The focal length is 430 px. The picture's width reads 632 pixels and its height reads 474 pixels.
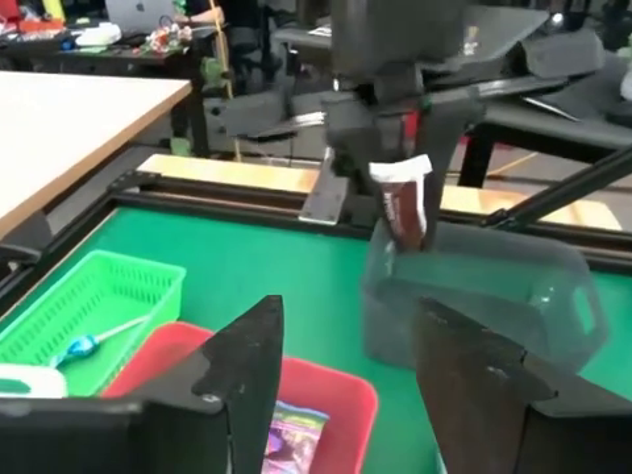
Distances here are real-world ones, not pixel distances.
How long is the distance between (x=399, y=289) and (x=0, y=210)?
535 mm

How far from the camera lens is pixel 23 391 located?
0.301m

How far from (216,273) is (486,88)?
365mm

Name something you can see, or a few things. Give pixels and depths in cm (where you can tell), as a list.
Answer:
- blue lollipop [80, 348]: 38.2 cm
- clear bin [481, 303]
- dark brown candy [407, 202]: 22.7 cm

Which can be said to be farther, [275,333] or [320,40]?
[320,40]

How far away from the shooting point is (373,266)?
1.341 ft

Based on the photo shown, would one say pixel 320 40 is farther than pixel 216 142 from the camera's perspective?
No

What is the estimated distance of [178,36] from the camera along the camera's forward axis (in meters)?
1.818

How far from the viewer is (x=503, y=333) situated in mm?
435

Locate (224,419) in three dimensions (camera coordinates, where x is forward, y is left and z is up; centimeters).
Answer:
(5.6, 1.2, -2.4)

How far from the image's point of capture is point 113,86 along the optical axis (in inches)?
39.19

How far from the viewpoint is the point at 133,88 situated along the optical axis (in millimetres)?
987

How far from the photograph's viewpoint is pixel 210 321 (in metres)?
0.437

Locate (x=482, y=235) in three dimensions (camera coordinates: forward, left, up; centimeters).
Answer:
(44.1, -16.8, 0.2)

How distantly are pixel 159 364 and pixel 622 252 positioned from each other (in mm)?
544

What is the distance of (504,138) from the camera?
2.550 feet

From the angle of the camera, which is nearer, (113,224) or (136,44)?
(113,224)

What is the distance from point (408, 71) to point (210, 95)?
2.239m
